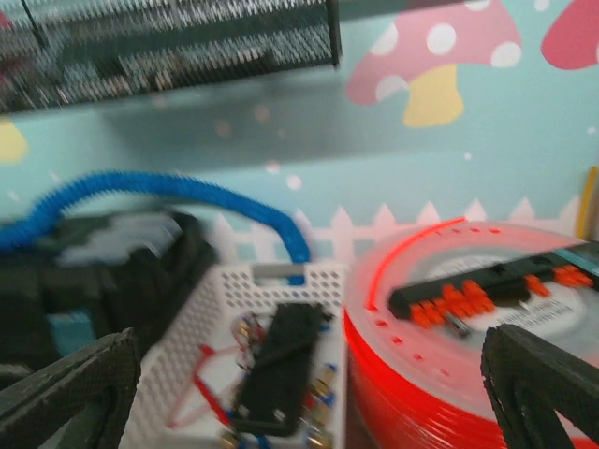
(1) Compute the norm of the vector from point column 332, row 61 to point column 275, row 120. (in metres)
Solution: 0.15 meters
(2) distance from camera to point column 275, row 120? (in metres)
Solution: 0.47 meters
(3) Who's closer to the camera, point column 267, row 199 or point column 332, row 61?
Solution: point column 332, row 61
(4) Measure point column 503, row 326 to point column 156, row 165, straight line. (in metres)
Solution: 0.51 meters
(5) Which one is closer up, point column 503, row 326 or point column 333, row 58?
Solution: point column 503, row 326
